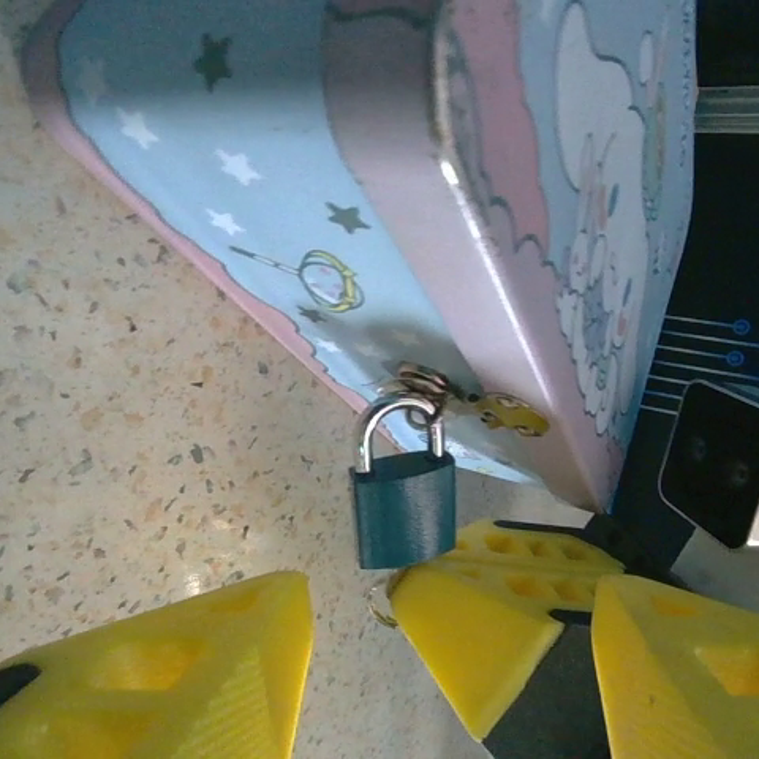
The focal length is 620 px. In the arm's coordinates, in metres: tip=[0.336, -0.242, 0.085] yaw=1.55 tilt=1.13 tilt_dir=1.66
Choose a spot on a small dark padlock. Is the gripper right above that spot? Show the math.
Small dark padlock: at (405, 494)
Spot straight below the gripper: (126, 492)
Gap right in the image ≈ 0.036 m
Gap up in the image ≈ -0.007 m
Image right, in the arm's axes = (cos(yaw), sin(yaw)) = (cos(1.55), sin(1.55)) = (0.021, 1.000)
Image up, in the arm's axes = (-sin(yaw), cos(yaw)) = (-1.000, 0.021)
Move = gap right * image right + gap up * image up = 0.036 * (0.021, 1.000) + (-0.007) * (-1.000, 0.021) = (0.008, 0.036) m
Goal = tip + move = (0.336, -0.242) + (0.008, 0.036) = (0.344, -0.206) m
Distance to move = sqrt(0.008^2 + 0.036^2) = 0.037 m
Lined up (within 0.02 m)? 0.037 >= 0.02, so no
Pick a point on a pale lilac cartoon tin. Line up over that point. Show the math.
Pale lilac cartoon tin: at (440, 185)
Spot straight below the gripper: (126, 492)
Gap right in the image ≈ -0.002 m
Gap up in the image ≈ 0.061 m
Image right, in the arm's axes = (cos(yaw), sin(yaw)) = (cos(1.55), sin(1.55)) = (0.021, 1.000)
Image up, in the arm's axes = (-sin(yaw), cos(yaw)) = (-1.000, 0.021)
Move = gap right * image right + gap up * image up = -0.002 * (0.021, 1.000) + 0.061 * (-1.000, 0.021) = (-0.061, -0.001) m
Goal = tip + move = (0.336, -0.242) + (-0.061, -0.001) = (0.275, -0.243) m
Distance to move = sqrt((-0.061)^2 + (-0.001)^2) = 0.061 m
Lined up already (within 0.02 m)? 0.061 >= 0.02, so no
